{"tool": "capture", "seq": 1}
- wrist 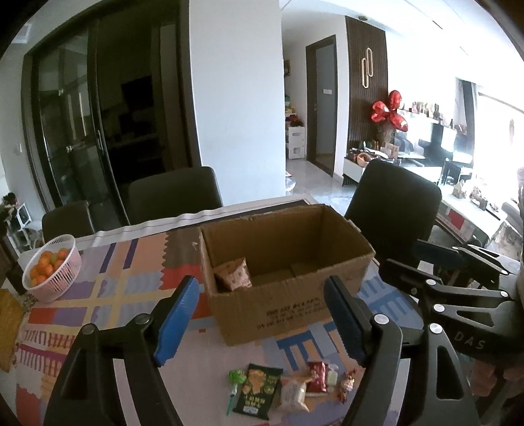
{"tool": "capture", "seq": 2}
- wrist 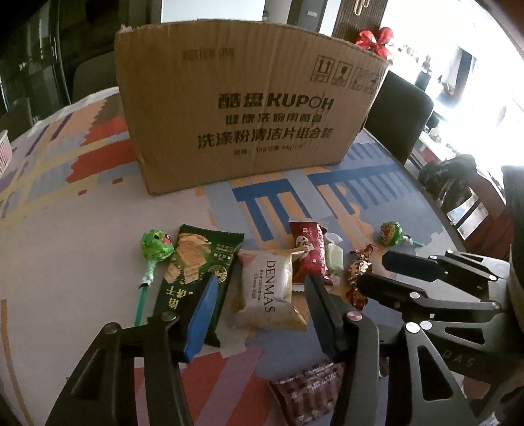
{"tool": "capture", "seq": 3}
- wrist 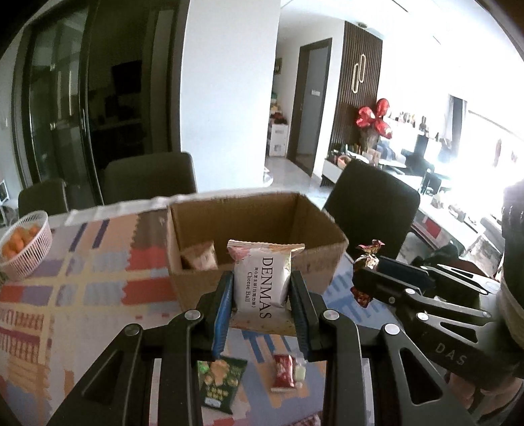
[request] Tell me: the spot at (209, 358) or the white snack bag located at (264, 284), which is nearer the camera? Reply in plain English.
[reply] The nearer one is the spot at (209, 358).
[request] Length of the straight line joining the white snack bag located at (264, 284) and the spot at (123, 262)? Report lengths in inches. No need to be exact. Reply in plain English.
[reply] Approximately 16 inches.
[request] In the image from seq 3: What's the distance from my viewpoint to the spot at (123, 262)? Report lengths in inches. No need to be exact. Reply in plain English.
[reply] It's roughly 14 inches from the lens.
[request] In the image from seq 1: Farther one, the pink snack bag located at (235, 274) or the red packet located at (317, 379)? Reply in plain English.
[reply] The pink snack bag is further away.
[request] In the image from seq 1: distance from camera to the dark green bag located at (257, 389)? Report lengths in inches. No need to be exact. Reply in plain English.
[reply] Maybe 8 inches.
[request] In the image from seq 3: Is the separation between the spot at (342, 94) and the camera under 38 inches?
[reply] nope
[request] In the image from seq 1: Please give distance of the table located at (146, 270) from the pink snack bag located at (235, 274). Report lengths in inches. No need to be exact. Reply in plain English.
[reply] Around 10 inches, point to point.
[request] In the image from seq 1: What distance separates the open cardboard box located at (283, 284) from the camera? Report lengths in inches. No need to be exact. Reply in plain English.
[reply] Roughly 9 inches.
